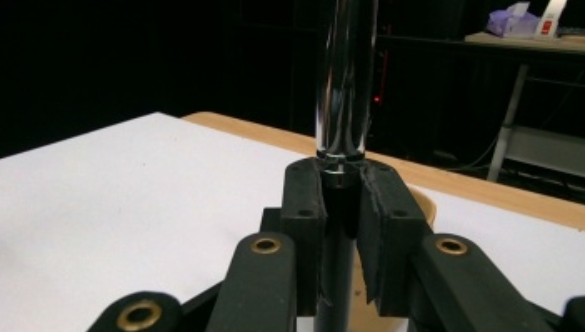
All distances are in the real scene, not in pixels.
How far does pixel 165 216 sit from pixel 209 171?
0.10 meters

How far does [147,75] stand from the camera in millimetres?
1349

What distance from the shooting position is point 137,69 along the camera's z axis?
1.31 metres

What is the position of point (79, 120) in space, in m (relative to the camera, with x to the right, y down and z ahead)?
(-0.679, -0.143, 1.182)

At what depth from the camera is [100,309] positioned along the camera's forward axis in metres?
0.24

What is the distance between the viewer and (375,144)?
2046 mm

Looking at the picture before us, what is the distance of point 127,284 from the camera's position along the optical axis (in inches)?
10.40

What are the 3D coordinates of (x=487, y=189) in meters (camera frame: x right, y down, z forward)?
(0.229, 0.027, 0.415)

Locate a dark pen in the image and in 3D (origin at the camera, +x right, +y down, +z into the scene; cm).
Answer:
[337,252], at (1.2, 2.3, 9.4)

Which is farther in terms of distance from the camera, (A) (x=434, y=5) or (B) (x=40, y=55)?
(A) (x=434, y=5)

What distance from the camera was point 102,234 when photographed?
1.052ft

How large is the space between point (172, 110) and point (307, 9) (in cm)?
65.9

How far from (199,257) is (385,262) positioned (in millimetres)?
244

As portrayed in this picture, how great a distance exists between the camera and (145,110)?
138.2 cm

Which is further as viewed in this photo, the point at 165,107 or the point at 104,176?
the point at 165,107

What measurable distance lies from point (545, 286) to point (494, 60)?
2.768 ft

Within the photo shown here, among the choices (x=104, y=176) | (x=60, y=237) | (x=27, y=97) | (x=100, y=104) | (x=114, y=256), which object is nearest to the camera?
(x=114, y=256)

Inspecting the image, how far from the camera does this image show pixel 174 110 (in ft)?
4.87
